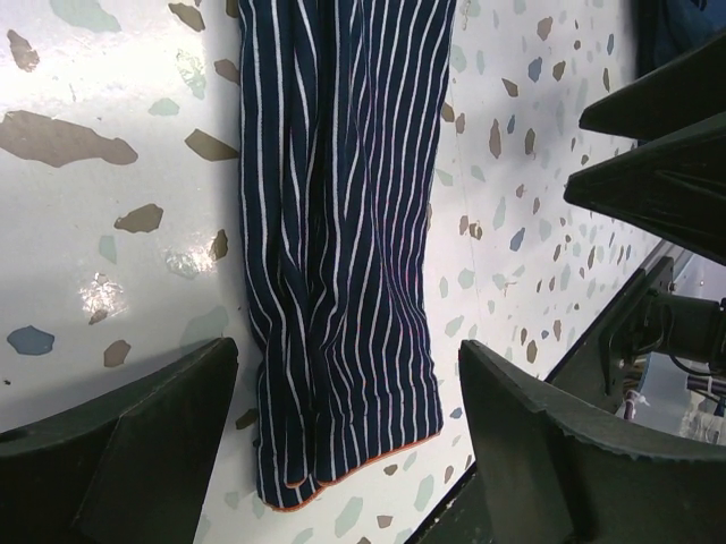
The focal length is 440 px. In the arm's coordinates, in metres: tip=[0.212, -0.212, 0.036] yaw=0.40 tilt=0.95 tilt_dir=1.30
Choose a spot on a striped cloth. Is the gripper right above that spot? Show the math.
Striped cloth: at (344, 76)
Where the gripper would land: (319, 338)
Offset right in the picture ~ 0.005 m
Offset up in the picture ~ 0.090 m
Picture right, in the arm's axes = (cos(yaw), sin(yaw)) = (cos(0.40), sin(0.40)) = (0.921, 0.389)
Picture up, in the arm's axes = (-sin(yaw), cos(yaw)) = (-0.389, 0.921)
Move = offset right * picture right + offset up * picture up = 0.005 * (0.921, 0.389) + 0.090 * (-0.389, 0.921) = (-0.030, 0.085) m
Target = tip + move = (0.212, -0.212) + (-0.030, 0.085) = (0.182, -0.127) m
Length of the move = sqrt((-0.030)**2 + 0.085**2) = 0.090 m
Lined up (within 0.02 m)? 0.090 >= 0.02, so no
